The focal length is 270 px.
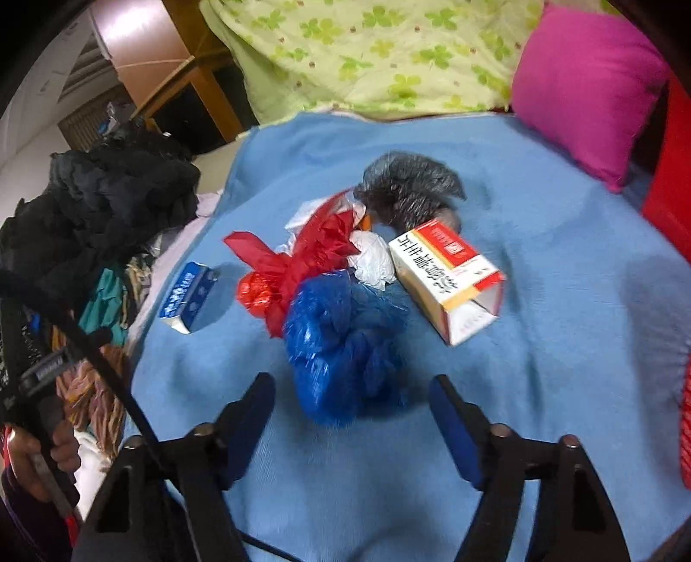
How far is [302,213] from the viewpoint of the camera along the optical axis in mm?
328

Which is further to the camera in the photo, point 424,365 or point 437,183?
point 437,183

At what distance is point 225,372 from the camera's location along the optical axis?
25.3 centimetres

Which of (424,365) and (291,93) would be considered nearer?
(424,365)

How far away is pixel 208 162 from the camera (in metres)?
0.645

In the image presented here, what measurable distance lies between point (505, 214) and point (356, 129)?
0.427 metres

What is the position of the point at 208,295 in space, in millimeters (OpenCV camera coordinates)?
(-199, -13, 338)

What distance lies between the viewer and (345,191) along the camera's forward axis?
278 mm

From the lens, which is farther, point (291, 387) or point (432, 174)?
point (432, 174)

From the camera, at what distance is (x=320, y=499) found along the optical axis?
154 mm

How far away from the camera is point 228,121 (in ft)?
2.335

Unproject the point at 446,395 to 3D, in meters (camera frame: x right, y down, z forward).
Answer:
(0.037, 0.034, 0.092)

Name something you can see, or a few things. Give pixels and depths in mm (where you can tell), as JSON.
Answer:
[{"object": "pink pillow", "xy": [587, 87]}, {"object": "crumpled blue plastic bag", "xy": [345, 341], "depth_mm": 159}, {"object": "red plastic bag", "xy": [293, 263]}, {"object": "grey-black bag", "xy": [410, 185], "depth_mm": 249}]

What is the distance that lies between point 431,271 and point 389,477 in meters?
0.145

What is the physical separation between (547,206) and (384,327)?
0.836 feet

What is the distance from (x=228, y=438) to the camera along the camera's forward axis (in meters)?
0.070

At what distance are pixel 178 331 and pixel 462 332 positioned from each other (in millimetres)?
354

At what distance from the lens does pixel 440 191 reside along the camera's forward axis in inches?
9.51
